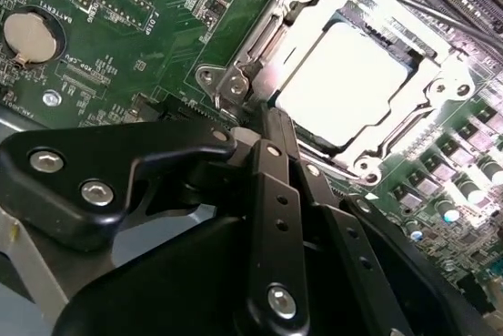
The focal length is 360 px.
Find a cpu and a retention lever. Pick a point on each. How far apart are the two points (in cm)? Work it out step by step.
Cpu: at (340, 79), depth: about 14.3 cm
Retention lever: at (427, 9), depth: about 13.5 cm
Offset in the image plane: about 4.0 cm
Depth offset = 14.3 - 13.5 = 0.8 cm
Total distance = sqrt(offset in the image plane^2 + depth offset^2) = sqrt(4.0^2 + 0.8^2) = 4.1 cm
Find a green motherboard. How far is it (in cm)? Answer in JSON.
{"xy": [164, 15], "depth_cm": 13.9}
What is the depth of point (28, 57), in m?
0.14
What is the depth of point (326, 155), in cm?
16.5
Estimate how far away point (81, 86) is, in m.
0.15
